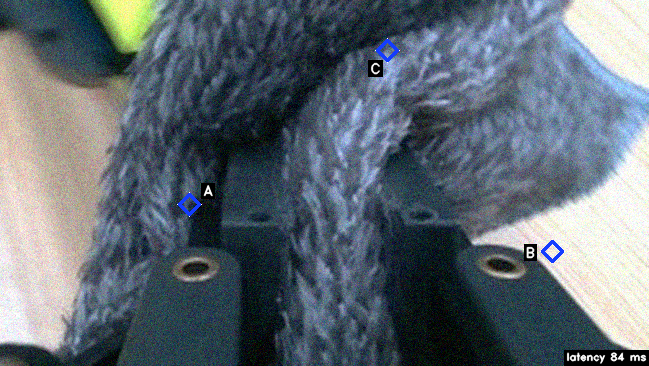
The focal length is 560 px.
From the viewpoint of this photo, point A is 8.2cm away.
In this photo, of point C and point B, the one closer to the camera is point C.
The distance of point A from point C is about 3.8cm.
